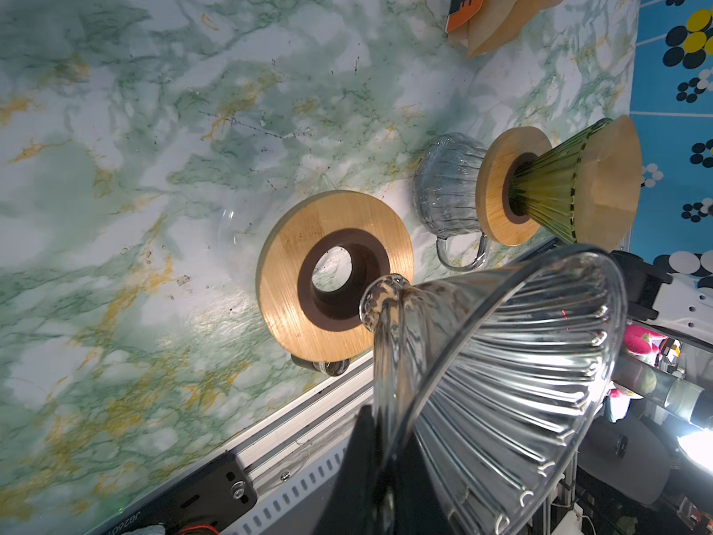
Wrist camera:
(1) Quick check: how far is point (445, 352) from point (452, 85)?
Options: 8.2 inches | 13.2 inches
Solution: 13.2 inches
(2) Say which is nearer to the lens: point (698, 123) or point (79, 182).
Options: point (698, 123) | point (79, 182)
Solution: point (79, 182)
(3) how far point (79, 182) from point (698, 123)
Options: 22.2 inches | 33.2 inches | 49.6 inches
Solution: 33.2 inches
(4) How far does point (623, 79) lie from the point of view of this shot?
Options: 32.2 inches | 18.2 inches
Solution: 18.2 inches
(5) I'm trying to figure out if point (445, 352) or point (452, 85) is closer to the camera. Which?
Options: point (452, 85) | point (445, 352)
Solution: point (445, 352)
